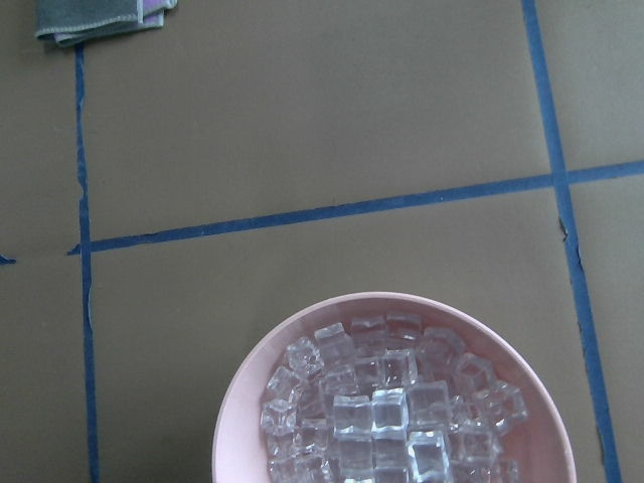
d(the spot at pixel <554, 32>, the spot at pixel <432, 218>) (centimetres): 17.4
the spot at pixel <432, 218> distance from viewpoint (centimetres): 36.7
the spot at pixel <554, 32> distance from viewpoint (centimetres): 36.3
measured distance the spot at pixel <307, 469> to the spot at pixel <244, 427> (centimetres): 5.4
